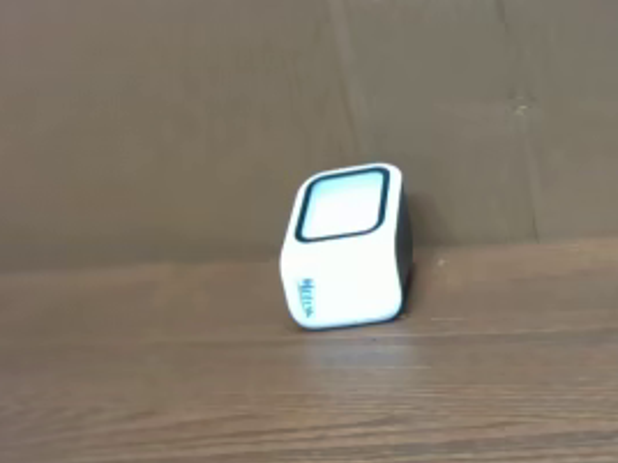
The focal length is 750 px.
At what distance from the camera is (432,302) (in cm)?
56.4

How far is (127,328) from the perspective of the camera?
0.679 metres

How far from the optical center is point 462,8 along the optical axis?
57.8cm

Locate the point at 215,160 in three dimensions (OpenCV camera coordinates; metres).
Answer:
(-0.087, -0.068, 0.752)

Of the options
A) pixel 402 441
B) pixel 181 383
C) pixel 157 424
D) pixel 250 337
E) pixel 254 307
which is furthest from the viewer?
pixel 254 307

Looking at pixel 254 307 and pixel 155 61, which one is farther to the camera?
pixel 155 61

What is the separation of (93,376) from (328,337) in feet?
0.625

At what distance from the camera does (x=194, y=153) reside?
2.491 feet

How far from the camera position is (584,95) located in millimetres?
559

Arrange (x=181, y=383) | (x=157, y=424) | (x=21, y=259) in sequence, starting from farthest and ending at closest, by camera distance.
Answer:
(x=21, y=259) > (x=181, y=383) > (x=157, y=424)

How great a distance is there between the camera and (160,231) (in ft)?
2.713

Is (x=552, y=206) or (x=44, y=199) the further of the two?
(x=44, y=199)

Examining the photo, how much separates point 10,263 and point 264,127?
16.96 inches

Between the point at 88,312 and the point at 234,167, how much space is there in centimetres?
19.4

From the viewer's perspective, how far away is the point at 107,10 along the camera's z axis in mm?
738

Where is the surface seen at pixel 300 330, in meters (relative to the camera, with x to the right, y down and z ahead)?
(-0.005, 0.077, 0.580)

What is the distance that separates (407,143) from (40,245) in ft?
1.610

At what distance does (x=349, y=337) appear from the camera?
0.549 m

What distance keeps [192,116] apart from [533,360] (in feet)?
1.403

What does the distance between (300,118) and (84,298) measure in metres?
0.288

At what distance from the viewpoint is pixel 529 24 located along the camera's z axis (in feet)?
1.832

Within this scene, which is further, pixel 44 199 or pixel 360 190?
pixel 44 199

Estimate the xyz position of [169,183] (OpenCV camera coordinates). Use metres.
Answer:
(-0.137, -0.048, 0.793)
